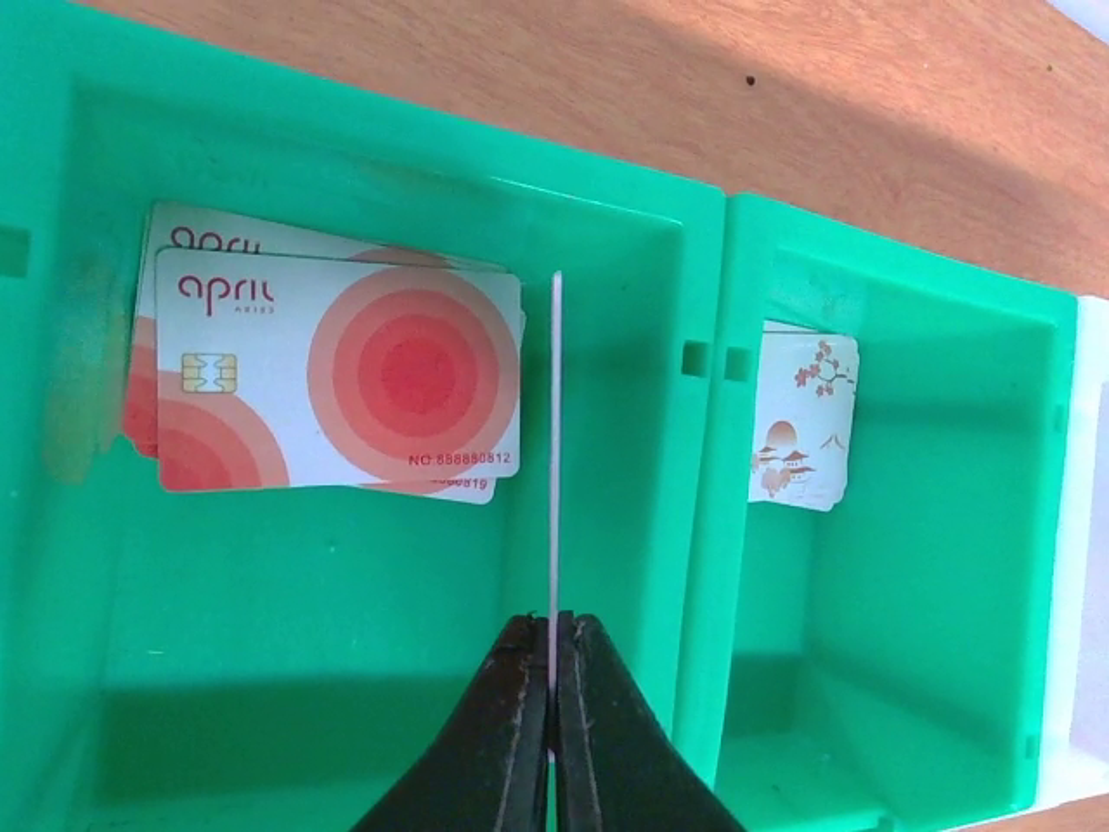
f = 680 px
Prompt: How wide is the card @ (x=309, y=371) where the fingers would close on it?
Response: ~0.054 m.

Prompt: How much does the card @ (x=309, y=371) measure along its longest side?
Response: ~0.084 m.

